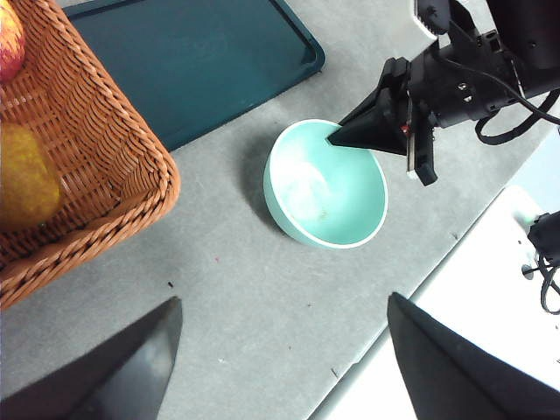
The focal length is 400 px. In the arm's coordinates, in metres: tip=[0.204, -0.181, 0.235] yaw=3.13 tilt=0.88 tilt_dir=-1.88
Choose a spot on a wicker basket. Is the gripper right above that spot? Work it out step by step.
Wicker basket: at (121, 181)
Where the gripper would land: (194, 369)
Error right in the picture ≈ -0.075 m
Error up in the picture ≈ 0.133 m
Picture right, in the arm's axes = (cos(yaw), sin(yaw)) = (cos(3.13), sin(3.13)) = (-1.000, 0.012)
Picture up, in the arm's axes = (-sin(yaw), cos(yaw)) = (-0.012, -1.000)
Move = error right × picture right + error up × picture up = -0.075 × (-1.000, 0.012) + 0.133 × (-0.012, -1.000) = (0.073, -0.134) m
Target = tip + move = (0.204, -0.181) + (0.073, -0.134) = (0.277, -0.315) m
Distance to move = √(0.073² + (-0.134)²) = 0.153 m
Lined up (within 0.02 m)? 0.153 ≥ 0.02, so no
